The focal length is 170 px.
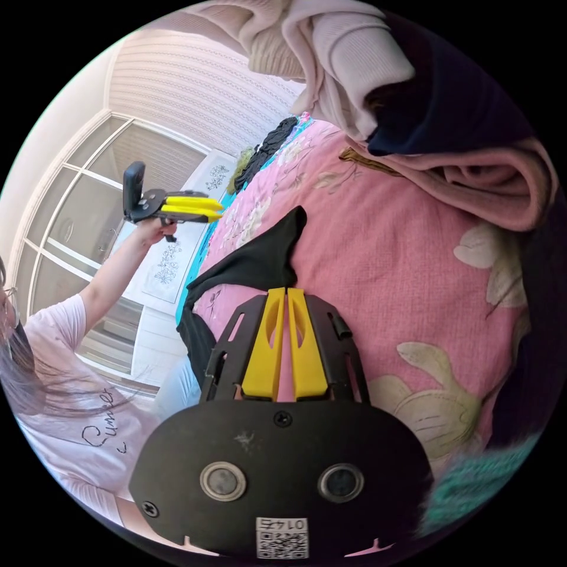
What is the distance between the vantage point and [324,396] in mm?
58

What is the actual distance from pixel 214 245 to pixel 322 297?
78.3 centimetres

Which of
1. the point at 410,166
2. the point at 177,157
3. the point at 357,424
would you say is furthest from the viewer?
the point at 177,157

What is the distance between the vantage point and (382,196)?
0.400ft

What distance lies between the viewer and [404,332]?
80 mm

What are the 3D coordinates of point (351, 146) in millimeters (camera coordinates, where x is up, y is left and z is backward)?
(192, -92, -164)

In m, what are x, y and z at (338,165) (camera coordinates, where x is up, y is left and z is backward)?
(0.180, -0.081, -0.195)

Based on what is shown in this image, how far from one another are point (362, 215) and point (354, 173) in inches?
3.21

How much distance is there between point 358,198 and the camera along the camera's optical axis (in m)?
0.143

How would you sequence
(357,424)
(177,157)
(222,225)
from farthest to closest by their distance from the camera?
(177,157) > (222,225) > (357,424)

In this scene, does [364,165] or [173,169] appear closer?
[364,165]

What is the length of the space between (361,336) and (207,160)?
2241mm

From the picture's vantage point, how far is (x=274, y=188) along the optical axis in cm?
37.1

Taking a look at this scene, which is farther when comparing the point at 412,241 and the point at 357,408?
the point at 412,241

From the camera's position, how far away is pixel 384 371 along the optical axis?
81mm

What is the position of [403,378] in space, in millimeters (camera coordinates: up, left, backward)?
(-50, -68, -71)

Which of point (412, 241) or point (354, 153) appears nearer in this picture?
point (412, 241)

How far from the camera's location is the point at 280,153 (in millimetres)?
519

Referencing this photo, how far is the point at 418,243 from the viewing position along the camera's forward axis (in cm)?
8.7

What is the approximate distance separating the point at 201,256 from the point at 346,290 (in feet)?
4.477

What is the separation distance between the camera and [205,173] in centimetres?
146.6

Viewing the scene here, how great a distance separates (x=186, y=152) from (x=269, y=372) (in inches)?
97.88

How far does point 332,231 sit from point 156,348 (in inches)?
73.26
